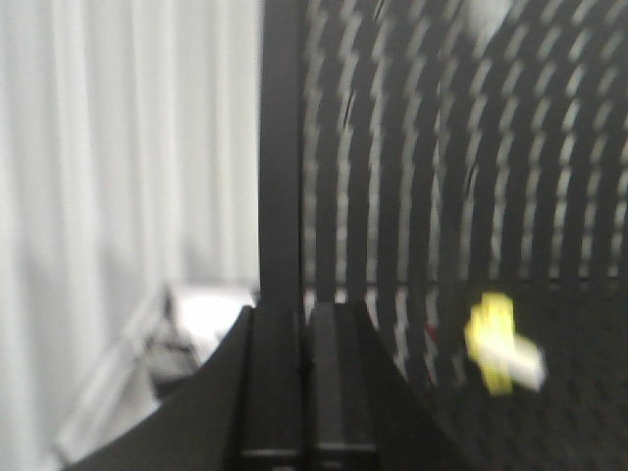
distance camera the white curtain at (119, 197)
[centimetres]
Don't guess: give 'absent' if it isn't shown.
93.7 centimeters from the camera.
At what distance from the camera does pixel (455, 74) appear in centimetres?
Approximately 23.3 centimeters.
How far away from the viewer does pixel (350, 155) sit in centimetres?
Its depth is about 23.5 centimeters.
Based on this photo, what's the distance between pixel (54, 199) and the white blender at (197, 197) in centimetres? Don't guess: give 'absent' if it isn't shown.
absent
